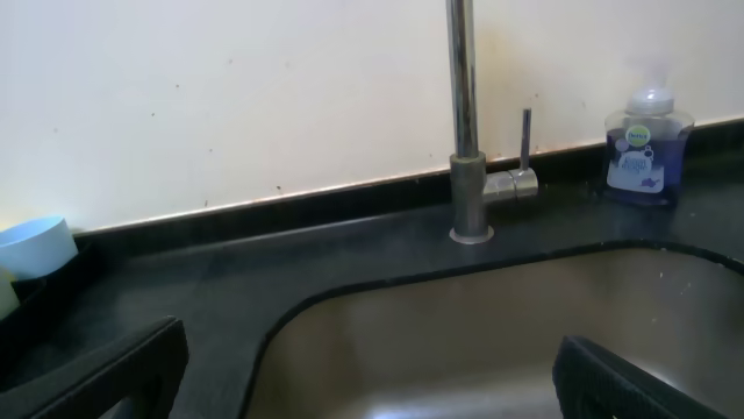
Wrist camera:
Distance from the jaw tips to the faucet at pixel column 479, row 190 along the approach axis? approx. 305 millimetres
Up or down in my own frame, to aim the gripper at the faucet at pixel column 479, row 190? down
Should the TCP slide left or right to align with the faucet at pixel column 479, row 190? right
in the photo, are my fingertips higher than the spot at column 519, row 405 yes
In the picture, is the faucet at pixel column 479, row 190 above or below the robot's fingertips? above
